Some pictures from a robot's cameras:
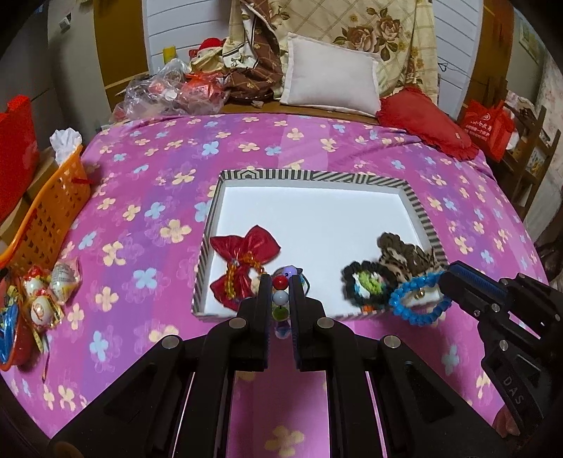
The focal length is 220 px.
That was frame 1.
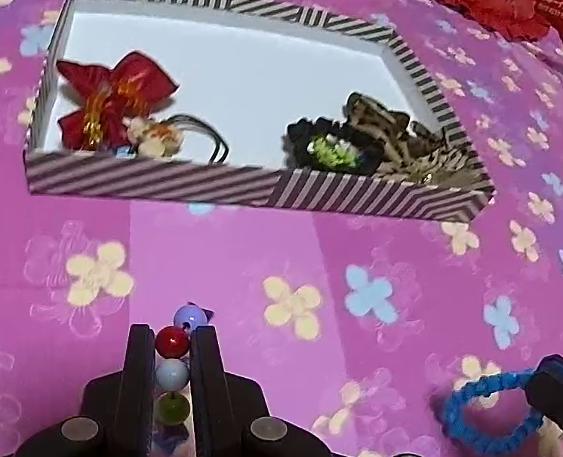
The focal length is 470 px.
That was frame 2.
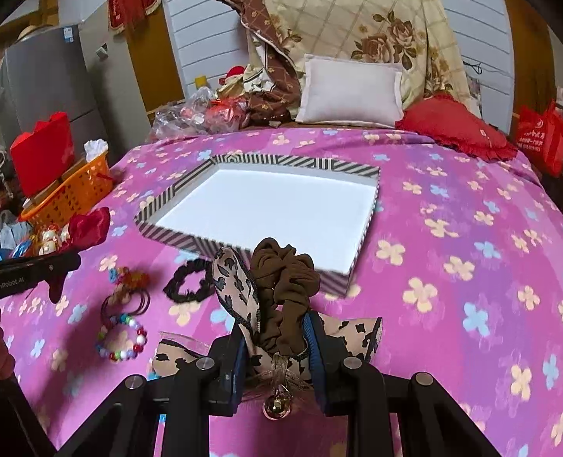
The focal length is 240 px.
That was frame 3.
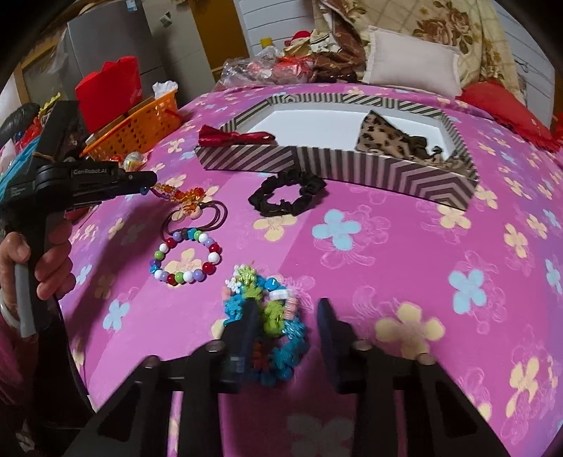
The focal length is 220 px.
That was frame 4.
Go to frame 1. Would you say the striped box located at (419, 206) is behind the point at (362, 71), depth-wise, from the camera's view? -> no
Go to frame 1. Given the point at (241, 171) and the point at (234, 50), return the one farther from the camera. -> the point at (234, 50)
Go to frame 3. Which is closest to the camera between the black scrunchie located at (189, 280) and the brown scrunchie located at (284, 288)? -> the brown scrunchie
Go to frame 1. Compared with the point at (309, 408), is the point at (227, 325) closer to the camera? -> yes
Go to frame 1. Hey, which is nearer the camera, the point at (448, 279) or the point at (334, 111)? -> the point at (448, 279)
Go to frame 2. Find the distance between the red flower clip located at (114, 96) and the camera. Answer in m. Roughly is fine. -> 0.27 meters
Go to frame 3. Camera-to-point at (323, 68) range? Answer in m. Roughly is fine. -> 0.85 meters
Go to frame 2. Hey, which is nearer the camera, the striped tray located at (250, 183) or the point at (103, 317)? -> the point at (103, 317)
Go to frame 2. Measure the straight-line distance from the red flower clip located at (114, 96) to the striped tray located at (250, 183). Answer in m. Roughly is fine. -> 0.10 meters
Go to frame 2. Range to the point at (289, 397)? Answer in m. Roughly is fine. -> 0.23 meters
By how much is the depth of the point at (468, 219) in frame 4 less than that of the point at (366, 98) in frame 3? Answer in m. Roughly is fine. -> 0.62 meters
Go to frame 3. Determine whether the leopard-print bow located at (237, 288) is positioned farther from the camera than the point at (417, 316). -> no
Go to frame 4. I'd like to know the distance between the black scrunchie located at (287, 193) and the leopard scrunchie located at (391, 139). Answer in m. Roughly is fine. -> 0.12 meters
